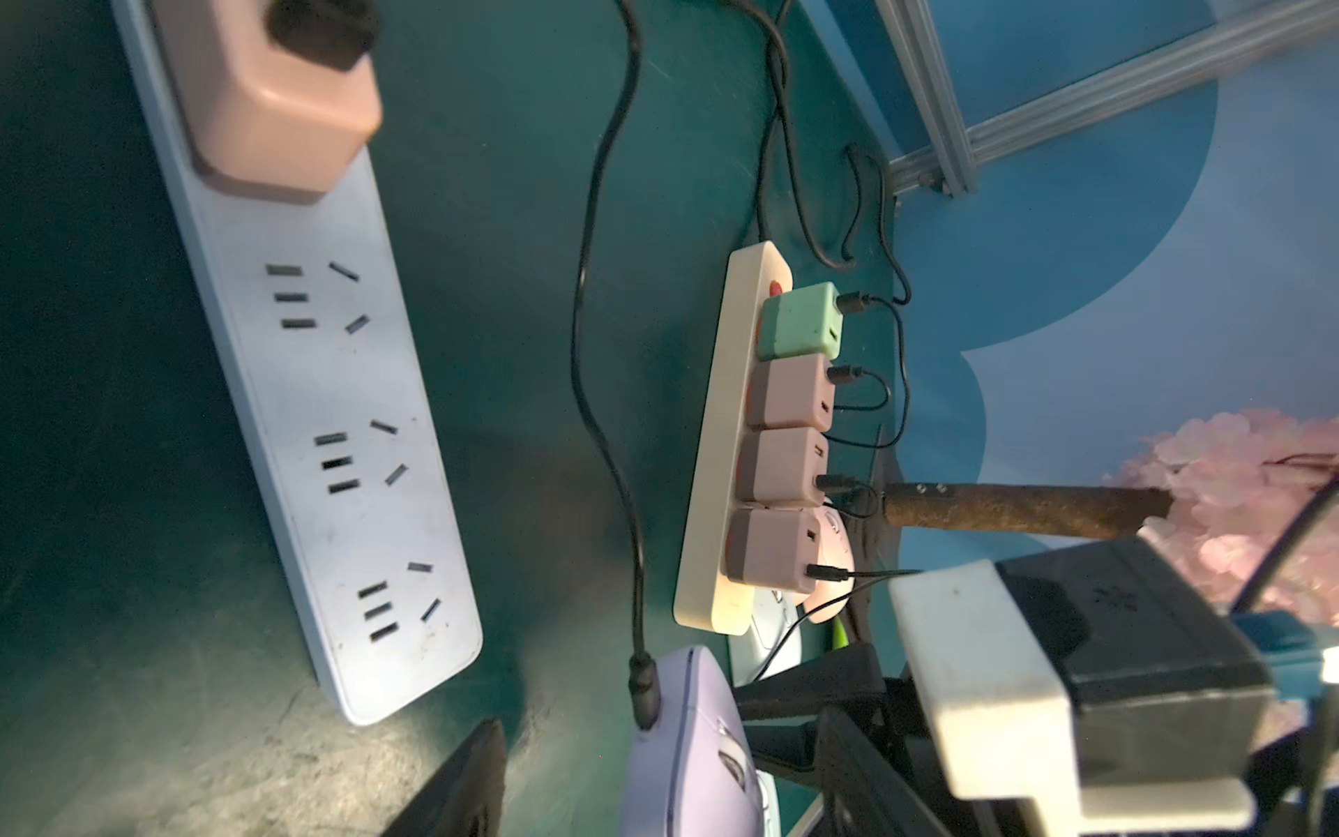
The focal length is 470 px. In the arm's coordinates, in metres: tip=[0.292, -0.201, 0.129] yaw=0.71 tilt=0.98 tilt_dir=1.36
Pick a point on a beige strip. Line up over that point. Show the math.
Beige strip: at (714, 449)
Spot straight below the gripper: (451, 633)
Offset right in the picture ≈ 0.170 m
Offset up in the picture ≈ 0.064 m
Picture right, in the arm's axes = (cos(yaw), sin(yaw)) = (cos(0.71), sin(0.71)) = (0.758, 0.652)
Picture up, in the arm's axes = (-sin(yaw), cos(yaw)) = (-0.652, 0.758)
Move = offset right · picture right + offset up · picture up = 0.170 · (0.758, 0.652) + 0.064 · (-0.652, 0.758) = (0.087, 0.159) m
New position = tip + move = (0.292, -0.201) + (0.087, 0.159) = (0.379, -0.042) m
Distance to move = √(0.087² + 0.159²) = 0.181 m
Lined up before the move (within 0.02 m)? 0.181 ≥ 0.02, so no
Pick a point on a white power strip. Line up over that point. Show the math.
White power strip: at (325, 435)
Spot straight below the gripper: (451, 633)
Offset right in the picture ≈ -0.037 m
Offset up in the picture ≈ 0.058 m
Picture right, in the arm's axes = (cos(yaw), sin(yaw)) = (cos(0.71), sin(0.71)) = (0.758, 0.652)
Picture up, in the arm's axes = (-sin(yaw), cos(yaw)) = (-0.652, 0.758)
Move = offset right · picture right + offset up · picture up = -0.037 · (0.758, 0.652) + 0.058 · (-0.652, 0.758) = (-0.066, 0.020) m
New position = tip + move = (0.292, -0.201) + (-0.066, 0.020) = (0.226, -0.181) m
Distance to move = √((-0.066)² + 0.020²) = 0.069 m
Lined up before the move (within 0.02 m)? 0.069 ≥ 0.02, so no
